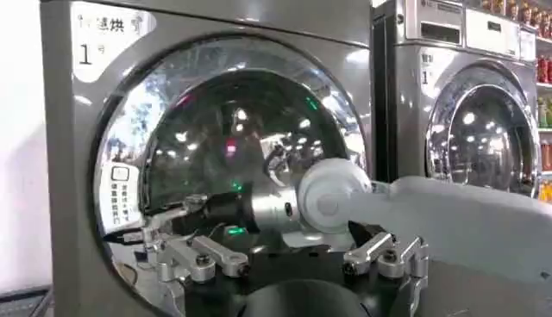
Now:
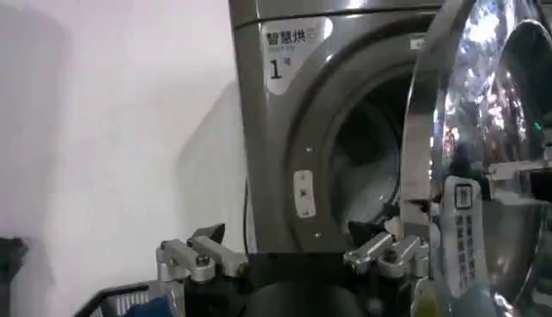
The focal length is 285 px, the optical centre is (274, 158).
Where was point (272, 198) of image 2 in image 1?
[73, 195]
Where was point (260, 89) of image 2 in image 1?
[68, 72]
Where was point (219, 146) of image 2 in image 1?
hidden
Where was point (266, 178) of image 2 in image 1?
[67, 172]
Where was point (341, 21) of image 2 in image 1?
[163, 20]
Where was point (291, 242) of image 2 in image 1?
[93, 243]
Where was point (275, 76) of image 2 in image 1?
[85, 61]
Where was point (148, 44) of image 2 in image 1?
out of view
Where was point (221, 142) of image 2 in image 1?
hidden
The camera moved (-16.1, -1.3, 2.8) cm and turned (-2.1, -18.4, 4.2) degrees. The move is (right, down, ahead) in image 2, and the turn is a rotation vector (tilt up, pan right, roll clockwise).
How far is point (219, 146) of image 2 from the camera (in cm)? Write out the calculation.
Same point in image 1: hidden, so can't triangulate
Depth by eye: about 140.0 cm
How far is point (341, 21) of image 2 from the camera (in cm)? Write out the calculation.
Same point in image 1: (163, 20)
Lens distortion: small
With the camera's turn undone = (163, 20) rotated by (2.1, 18.4, -4.2) degrees = (249, 22)
Parallax in x = 249 - 341 = -92 px
Pixels from centre = 249 - 274 = -25 px
Depth = (focal length * move right - pixels from centre * move ahead) / parallax = (285 * (-16.1) - (-25) * 2.8) / (-92) = (-4588.5 - (-70)) / (-92) = -4518.5 / (-92) = 49.1 cm
